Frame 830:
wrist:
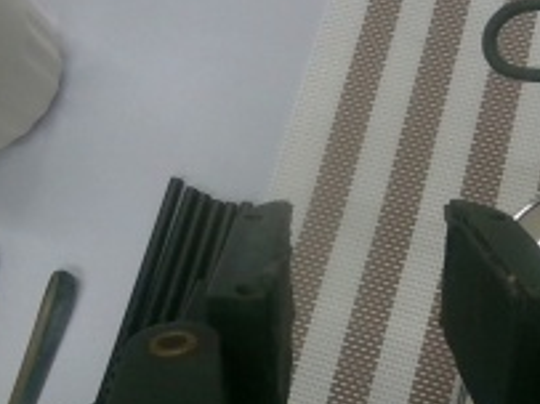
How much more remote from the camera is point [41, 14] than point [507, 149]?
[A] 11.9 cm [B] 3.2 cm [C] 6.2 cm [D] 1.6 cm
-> B
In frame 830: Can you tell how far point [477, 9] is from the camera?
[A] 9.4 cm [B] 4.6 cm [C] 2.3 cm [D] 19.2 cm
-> D
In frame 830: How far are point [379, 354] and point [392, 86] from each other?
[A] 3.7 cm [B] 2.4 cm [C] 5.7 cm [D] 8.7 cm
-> D
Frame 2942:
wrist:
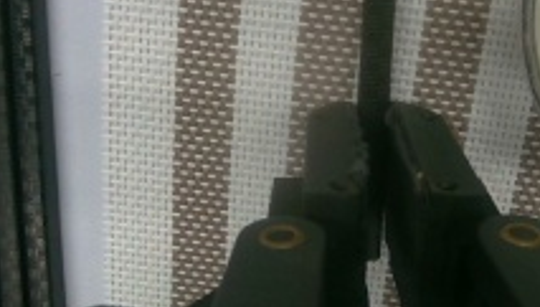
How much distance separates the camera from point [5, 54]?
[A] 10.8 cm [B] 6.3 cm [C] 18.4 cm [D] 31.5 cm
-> A
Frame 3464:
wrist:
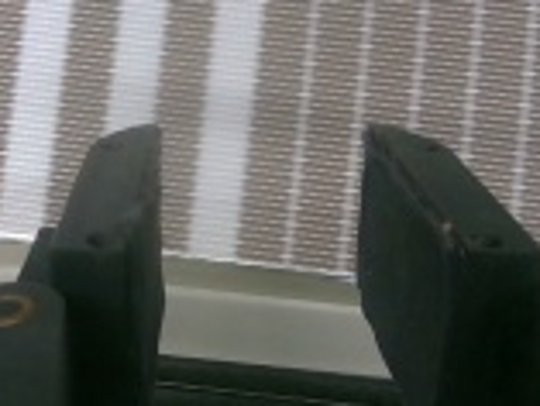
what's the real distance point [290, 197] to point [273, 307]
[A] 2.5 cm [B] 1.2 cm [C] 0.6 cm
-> A
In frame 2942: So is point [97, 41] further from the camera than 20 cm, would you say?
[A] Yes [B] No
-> B
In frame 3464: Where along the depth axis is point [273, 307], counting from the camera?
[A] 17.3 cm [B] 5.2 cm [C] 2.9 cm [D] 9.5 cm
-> A
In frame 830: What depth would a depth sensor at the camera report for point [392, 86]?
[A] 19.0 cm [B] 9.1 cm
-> A
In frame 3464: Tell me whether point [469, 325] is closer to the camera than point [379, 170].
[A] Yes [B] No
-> A
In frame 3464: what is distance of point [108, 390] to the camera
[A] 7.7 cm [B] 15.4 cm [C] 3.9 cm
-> A
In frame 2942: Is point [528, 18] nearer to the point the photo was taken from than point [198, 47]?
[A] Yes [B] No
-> A
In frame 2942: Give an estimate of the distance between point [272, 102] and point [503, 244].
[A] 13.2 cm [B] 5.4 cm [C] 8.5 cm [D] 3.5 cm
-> B
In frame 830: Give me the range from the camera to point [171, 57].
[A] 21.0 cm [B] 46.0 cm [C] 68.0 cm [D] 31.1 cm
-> A
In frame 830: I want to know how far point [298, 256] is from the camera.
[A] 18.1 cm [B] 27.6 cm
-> A
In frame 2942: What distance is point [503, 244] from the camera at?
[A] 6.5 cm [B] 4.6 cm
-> A
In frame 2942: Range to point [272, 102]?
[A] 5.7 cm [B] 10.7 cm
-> B
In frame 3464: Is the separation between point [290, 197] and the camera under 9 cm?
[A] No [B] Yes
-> A
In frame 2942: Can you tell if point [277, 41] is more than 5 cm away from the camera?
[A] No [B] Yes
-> B
